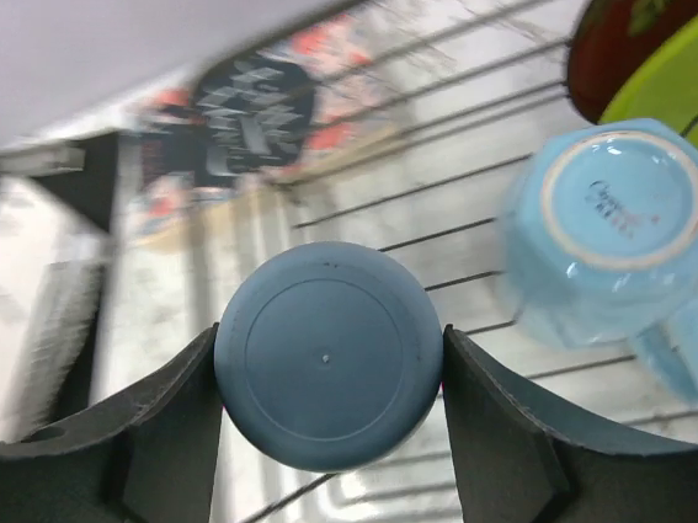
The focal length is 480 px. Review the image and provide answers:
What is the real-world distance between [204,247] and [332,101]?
14.2cm

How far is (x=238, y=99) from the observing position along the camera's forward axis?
35.7 cm

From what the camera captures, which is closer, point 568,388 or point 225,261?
point 568,388

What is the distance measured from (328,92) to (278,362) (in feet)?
0.84

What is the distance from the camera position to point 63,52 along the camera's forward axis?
0.38m

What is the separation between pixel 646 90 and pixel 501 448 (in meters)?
0.17

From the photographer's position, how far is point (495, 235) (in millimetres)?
295

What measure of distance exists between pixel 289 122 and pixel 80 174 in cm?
21.8

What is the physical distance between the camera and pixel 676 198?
5.86 inches

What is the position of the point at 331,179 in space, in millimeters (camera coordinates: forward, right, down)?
(329, -12, -56)

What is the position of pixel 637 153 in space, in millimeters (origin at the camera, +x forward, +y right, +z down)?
(156, 93, -35)

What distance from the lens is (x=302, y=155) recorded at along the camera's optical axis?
0.32m

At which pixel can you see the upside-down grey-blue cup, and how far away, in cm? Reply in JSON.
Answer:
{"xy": [328, 353], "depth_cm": 11.5}

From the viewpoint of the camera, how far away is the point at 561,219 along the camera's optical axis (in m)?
0.16

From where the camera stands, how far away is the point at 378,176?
0.33 m

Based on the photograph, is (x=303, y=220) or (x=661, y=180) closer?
(x=661, y=180)

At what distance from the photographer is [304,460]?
0.11 meters

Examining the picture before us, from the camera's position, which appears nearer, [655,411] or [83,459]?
[83,459]

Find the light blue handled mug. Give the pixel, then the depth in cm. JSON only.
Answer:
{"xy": [611, 230], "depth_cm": 15.4}
